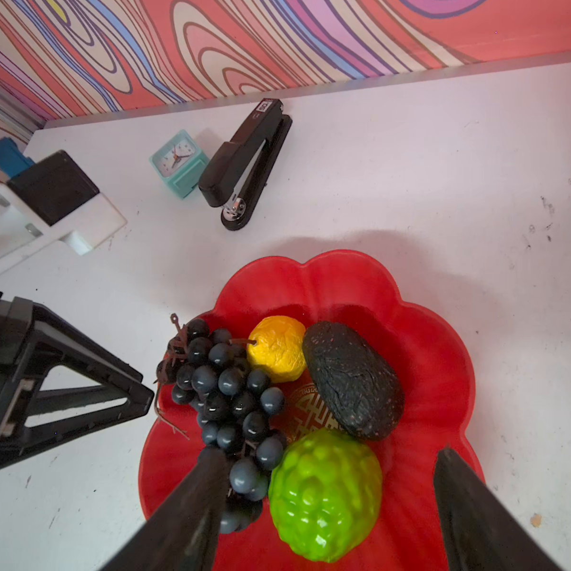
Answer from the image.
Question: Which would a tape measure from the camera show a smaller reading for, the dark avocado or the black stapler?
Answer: the dark avocado

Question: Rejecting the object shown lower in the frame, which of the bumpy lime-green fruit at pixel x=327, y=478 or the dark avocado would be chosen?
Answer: the dark avocado

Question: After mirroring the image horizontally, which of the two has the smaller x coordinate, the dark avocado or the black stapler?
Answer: the dark avocado

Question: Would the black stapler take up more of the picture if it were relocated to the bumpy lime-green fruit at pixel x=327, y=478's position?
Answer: yes

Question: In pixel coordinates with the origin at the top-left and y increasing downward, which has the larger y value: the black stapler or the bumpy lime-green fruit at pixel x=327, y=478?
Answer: the bumpy lime-green fruit

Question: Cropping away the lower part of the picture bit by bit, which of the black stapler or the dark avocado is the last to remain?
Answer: the black stapler

